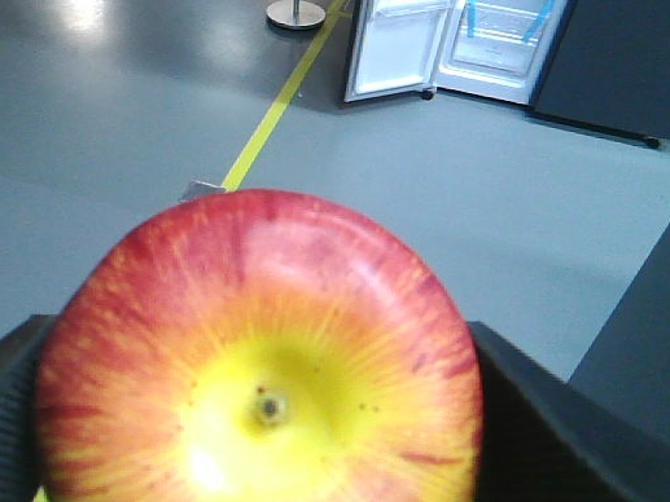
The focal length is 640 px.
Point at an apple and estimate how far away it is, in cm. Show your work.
Location: (261, 366)
Edges: (43, 362), (476, 362)
Span in the image = 476 - 43 = 433 px
True span ≈ 6.8 cm
Distance from the camera = focal length × true span / span in the image = 640 × 6.8 / 433 = 10.1 cm
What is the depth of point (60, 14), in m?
2.934
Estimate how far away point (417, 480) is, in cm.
9.3
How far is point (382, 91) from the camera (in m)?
2.360
